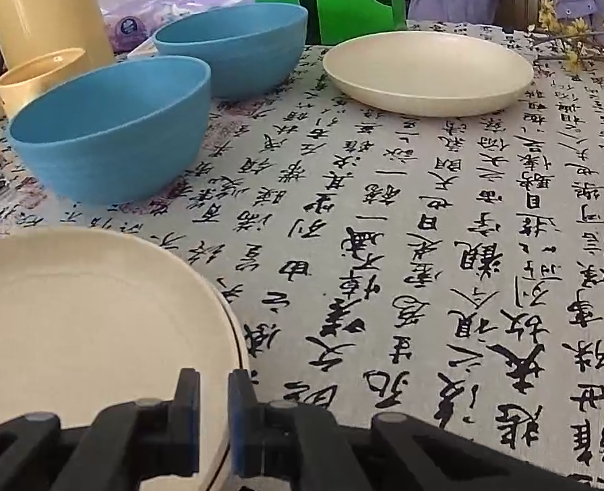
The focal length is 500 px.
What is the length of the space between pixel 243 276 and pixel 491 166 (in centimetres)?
18.5

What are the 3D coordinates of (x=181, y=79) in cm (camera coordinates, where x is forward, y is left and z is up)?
(35.0, 8.6, 12.4)

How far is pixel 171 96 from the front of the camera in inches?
14.26

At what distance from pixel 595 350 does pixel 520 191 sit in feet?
0.41

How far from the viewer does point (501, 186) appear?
302 mm

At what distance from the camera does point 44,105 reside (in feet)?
1.08

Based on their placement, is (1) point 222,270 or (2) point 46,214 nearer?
(1) point 222,270

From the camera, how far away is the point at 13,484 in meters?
0.06

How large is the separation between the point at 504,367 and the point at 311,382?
84 mm

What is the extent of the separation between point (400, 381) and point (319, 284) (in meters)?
0.07

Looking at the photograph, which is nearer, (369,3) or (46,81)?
(46,81)

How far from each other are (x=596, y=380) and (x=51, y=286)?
246mm

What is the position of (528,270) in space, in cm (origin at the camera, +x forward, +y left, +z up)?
(24.3, -11.9, -1.2)

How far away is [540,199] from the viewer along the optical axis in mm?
288

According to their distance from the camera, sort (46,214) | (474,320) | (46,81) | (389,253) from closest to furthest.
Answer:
(474,320) → (389,253) → (46,214) → (46,81)

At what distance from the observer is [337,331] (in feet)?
0.73

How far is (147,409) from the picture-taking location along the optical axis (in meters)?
0.09

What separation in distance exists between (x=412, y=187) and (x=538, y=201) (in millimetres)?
82

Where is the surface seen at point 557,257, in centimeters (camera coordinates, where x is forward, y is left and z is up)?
(24.8, -14.0, -0.5)

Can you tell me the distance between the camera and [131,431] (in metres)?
0.08

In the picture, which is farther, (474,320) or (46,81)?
(46,81)

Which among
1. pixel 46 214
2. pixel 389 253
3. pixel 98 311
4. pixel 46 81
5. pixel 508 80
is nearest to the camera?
pixel 98 311

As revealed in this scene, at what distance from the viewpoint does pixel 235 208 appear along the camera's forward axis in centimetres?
30.6
